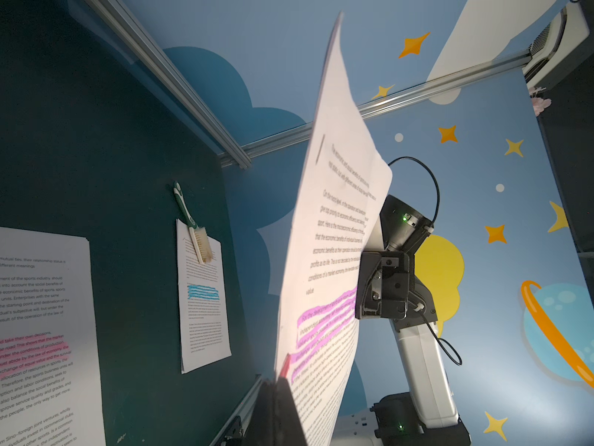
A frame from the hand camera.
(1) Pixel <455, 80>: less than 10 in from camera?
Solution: No
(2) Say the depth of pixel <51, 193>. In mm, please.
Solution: Estimated at 282 mm.
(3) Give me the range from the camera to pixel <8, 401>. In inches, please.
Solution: Its depth is about 7.7 in.
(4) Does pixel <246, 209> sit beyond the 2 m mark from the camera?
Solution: No
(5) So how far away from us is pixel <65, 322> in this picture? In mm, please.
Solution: 261 mm.
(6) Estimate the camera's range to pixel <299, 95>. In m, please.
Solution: That's 0.705 m.
